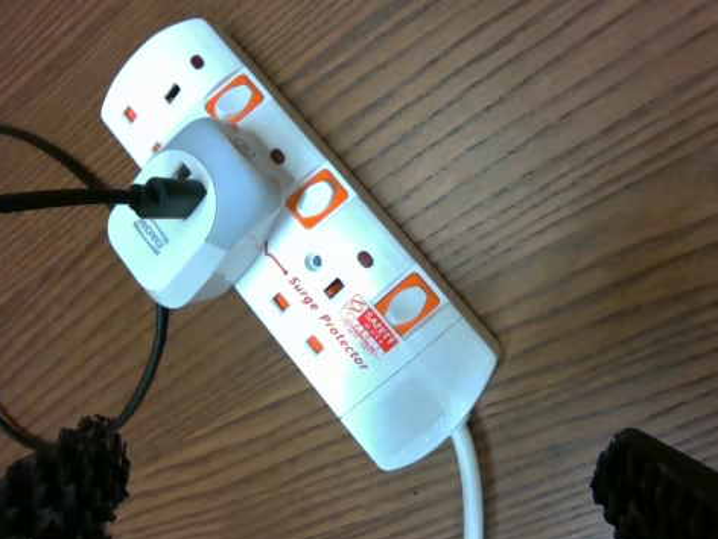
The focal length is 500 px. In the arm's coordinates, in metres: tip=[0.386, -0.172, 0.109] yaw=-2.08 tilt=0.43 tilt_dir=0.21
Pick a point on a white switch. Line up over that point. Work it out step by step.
White switch: pixel (409, 302)
Going straight down, the gripper lands at: (446, 339)
Offset right in the picture ≈ -0.015 m
Offset up in the picture ≈ 0.014 m
Picture right, in the arm's axes = (cos(yaw), sin(yaw)) = (cos(-2.08), sin(-2.08)) = (-0.487, -0.873)
Picture up, in the arm's axes = (-sin(yaw), cos(yaw)) = (0.873, -0.487)
Move = offset right * picture right + offset up * picture up = -0.015 * (-0.487, -0.873) + 0.014 * (0.873, -0.487) = (0.020, 0.006) m
New position = tip + move = (0.386, -0.172) + (0.020, 0.006) = (0.406, -0.166) m
Length of the move = sqrt(0.020^2 + 0.006^2) = 0.021 m
Lined up before the move (within 0.02 m)? 0.021 >= 0.02, so no
